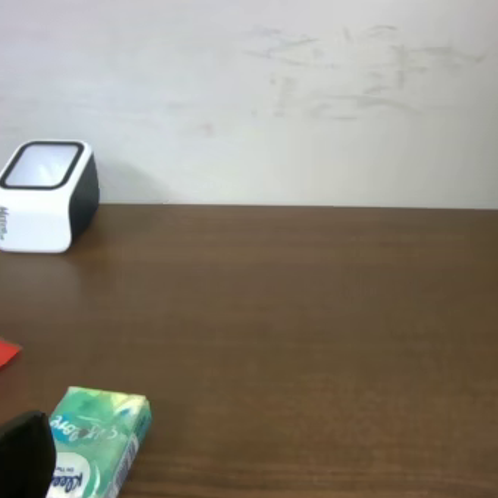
> What's the left-right separation from the fingertips to the packet at (102, 419)? (Unit: metres) Round it.
Left 0.11 metres.
> How far should I advance the hand so its fingertips are level with the packet at (102, 419)? (Unit: metres) Round it.
~0.14 metres.
